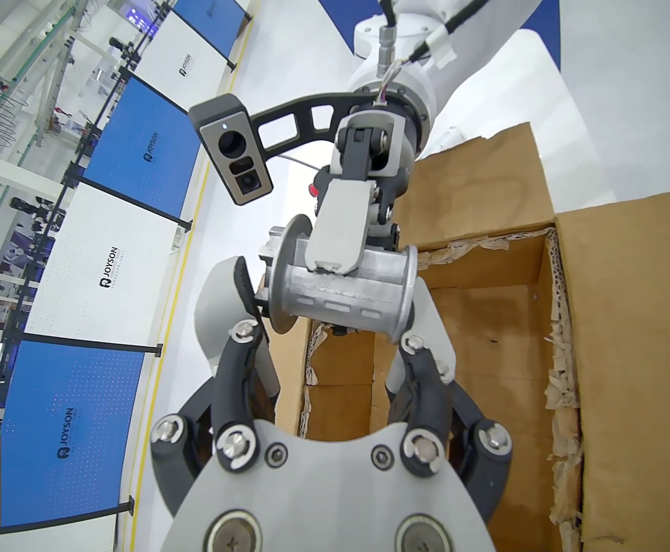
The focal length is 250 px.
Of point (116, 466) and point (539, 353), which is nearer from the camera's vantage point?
point (539, 353)

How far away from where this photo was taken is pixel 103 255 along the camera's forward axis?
2215mm

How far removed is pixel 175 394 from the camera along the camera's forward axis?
2.06 m

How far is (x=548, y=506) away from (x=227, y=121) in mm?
448

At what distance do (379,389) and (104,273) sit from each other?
2.81 meters

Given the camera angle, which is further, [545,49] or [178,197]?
[178,197]

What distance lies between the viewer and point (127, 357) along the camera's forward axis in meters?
2.28

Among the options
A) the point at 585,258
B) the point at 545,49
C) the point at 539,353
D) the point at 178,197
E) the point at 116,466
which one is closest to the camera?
the point at 585,258

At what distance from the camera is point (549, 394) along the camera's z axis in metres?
0.17

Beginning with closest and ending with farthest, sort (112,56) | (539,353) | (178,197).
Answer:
1. (539,353)
2. (178,197)
3. (112,56)

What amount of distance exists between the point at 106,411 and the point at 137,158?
249.6cm

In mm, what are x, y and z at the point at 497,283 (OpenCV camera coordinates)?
(210, 1, 303)

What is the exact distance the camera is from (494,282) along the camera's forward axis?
0.30 metres

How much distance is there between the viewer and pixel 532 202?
0.19 metres

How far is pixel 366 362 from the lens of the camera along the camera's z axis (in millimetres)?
374

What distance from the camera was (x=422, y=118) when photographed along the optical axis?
7.08 inches

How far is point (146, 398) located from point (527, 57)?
3.24 meters

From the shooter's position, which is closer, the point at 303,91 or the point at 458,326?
the point at 458,326

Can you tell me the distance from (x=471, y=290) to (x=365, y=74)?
28.4 cm

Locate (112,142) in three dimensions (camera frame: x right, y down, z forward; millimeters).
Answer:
(-2140, -1405, 2367)

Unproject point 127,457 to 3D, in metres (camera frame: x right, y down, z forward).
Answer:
(-1.832, 1.622, 2.168)

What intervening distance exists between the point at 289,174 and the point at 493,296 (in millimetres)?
2000

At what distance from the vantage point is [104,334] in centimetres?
216.2
